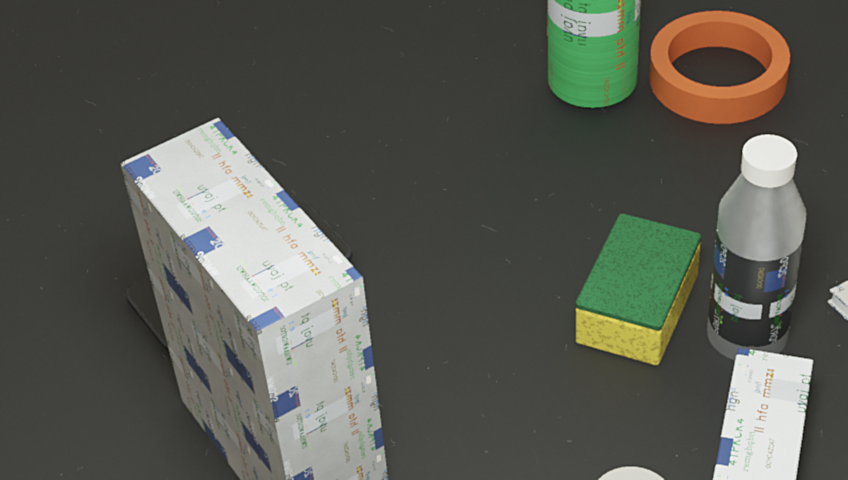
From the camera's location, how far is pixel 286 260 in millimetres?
829

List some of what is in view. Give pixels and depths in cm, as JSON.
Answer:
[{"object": "bottle", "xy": [757, 252], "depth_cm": 96.0}]

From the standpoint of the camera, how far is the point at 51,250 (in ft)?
3.731

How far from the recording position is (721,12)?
1239 millimetres

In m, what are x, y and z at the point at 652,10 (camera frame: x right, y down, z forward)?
(0.179, -0.180, 1.284)

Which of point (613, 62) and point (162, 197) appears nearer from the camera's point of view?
point (162, 197)

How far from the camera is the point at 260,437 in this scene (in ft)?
2.931

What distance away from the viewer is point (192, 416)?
102.7 centimetres

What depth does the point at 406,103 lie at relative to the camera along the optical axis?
4.015 ft

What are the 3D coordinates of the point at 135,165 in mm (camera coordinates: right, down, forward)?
(-156, -40, 886)

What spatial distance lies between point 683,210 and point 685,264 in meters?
0.097

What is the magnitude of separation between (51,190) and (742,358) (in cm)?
51.1

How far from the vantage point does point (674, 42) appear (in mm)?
1227

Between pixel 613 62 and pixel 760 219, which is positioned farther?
pixel 613 62

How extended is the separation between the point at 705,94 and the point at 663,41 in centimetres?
6.6

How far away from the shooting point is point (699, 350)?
1.040 m

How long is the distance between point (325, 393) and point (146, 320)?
0.255 meters

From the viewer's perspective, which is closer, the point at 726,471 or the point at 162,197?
the point at 162,197
